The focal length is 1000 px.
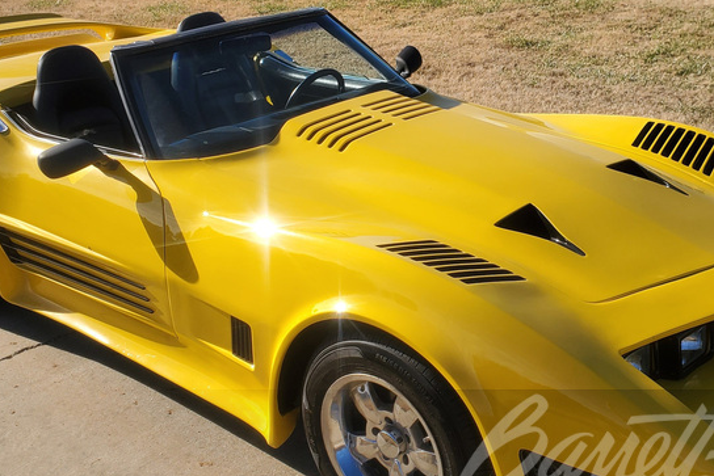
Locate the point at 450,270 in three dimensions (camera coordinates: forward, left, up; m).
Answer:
(2.73, -0.26, -0.09)

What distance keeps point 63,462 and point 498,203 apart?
1743 millimetres

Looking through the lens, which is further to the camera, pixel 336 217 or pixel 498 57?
pixel 498 57

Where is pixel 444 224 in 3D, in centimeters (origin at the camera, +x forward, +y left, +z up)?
(302, -27, 4)

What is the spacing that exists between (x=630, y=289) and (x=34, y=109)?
2637 millimetres

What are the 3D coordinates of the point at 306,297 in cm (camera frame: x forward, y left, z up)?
(290, 15, -17)

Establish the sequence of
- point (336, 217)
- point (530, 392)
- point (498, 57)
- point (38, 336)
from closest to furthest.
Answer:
point (530, 392) → point (336, 217) → point (38, 336) → point (498, 57)

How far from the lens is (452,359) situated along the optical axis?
99.9 inches

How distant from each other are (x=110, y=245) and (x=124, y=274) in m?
0.11

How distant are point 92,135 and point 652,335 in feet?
7.50

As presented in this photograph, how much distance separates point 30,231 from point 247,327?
1240mm

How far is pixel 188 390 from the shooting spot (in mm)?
3549

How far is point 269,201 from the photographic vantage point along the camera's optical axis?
3.22 metres

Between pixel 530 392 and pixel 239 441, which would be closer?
pixel 530 392

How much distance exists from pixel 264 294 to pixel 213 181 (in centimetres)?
52

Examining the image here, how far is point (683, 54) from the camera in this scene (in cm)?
821

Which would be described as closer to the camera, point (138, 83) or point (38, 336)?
point (138, 83)

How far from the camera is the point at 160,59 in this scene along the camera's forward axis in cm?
376

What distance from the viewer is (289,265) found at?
2966 millimetres

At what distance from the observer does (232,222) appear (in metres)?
3.18

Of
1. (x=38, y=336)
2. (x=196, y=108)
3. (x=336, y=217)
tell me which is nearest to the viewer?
(x=336, y=217)

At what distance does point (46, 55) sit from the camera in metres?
4.17

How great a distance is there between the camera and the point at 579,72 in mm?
7858
